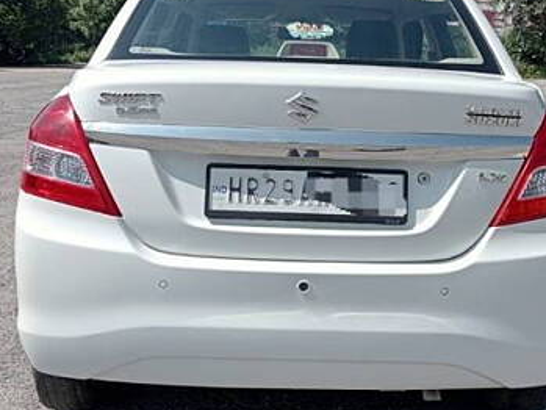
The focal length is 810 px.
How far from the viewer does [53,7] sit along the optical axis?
10.4 ft

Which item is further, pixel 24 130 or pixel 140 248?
pixel 24 130

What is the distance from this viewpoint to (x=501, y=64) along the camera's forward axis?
8.64 feet

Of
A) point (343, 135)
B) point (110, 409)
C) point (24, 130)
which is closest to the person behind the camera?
point (343, 135)

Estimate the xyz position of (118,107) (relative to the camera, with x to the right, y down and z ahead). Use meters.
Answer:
(-0.42, -0.26, 2.17)

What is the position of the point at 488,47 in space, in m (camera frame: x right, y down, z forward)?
(0.75, -0.55, 2.77)

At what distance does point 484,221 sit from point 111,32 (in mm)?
1447

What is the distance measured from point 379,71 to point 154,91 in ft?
2.12

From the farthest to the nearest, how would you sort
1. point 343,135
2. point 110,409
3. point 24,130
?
1. point 24,130
2. point 110,409
3. point 343,135

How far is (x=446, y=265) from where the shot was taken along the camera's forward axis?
216 cm

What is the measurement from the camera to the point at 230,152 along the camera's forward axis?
214cm

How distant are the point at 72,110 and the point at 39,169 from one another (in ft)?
0.64

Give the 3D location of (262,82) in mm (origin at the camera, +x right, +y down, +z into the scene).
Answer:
(-29, -328, 2140)

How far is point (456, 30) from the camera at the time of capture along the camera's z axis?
3.02 meters

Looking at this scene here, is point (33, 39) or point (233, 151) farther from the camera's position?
point (33, 39)

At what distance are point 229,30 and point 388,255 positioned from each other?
3.51 ft

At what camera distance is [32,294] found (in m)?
2.25

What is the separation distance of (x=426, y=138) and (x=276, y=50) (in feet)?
2.71

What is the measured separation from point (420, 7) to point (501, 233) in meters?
1.36

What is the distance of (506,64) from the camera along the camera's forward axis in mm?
2648

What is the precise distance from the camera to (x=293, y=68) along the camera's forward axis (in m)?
2.25

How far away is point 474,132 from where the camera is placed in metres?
2.16
